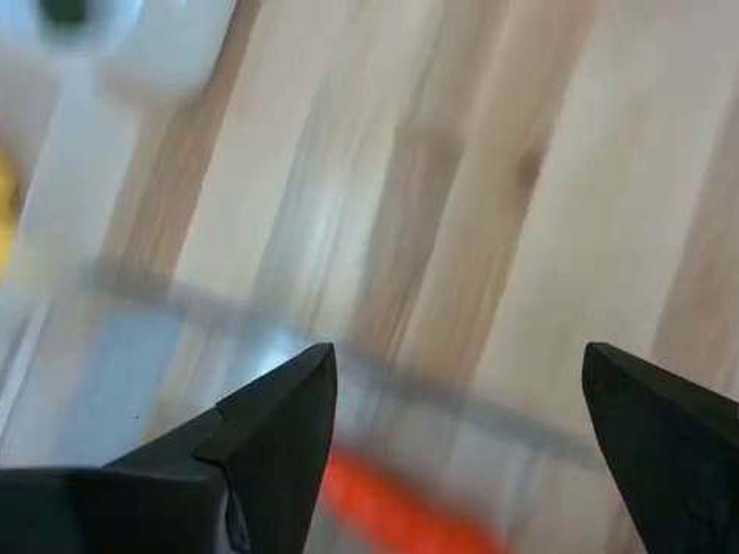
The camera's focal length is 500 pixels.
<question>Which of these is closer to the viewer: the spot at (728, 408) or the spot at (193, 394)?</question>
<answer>Looks like the spot at (728, 408).</answer>
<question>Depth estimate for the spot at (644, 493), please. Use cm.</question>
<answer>It's roughly 7.9 cm from the lens.</answer>
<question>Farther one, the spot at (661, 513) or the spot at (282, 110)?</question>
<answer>That's the spot at (282, 110).</answer>
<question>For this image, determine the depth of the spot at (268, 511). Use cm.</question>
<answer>Around 7.3 cm.</answer>
